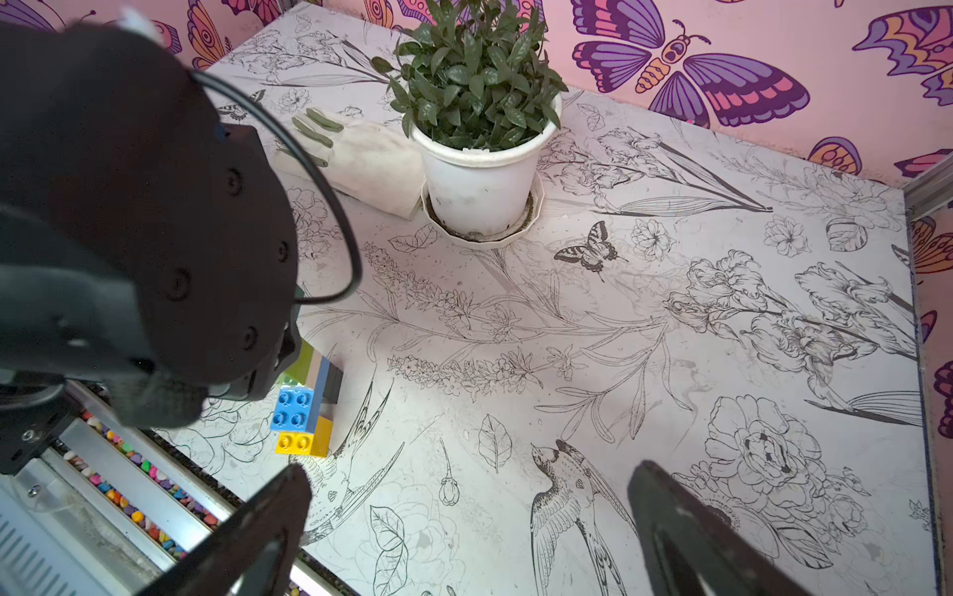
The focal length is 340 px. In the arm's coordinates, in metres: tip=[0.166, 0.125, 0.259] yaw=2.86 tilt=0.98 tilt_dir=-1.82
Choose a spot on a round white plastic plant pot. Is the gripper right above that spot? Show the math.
Round white plastic plant pot: pixel (478, 181)
Where the gripper would land: (479, 492)
Gap right in the picture ≈ 0.001 m
Gap up in the picture ≈ 0.263 m
Picture right, in the arm's axes = (cos(yaw), sin(yaw)) = (cos(2.86), sin(2.86)) = (-0.961, 0.278)
Picture up, in the arm's axes = (-sin(yaw), cos(yaw)) = (-0.278, -0.961)
Move = gap right × picture right + gap up × picture up = 0.001 × (-0.961, 0.278) + 0.263 × (-0.278, -0.961) = (-0.074, -0.252) m
Target = tip + move = (0.166, 0.125) + (-0.074, -0.252) = (0.092, -0.127) m
Distance to move = √((-0.074)² + (-0.252)²) = 0.263 m
Lined up (within 0.02 m)? 0.263 ≥ 0.02, so no
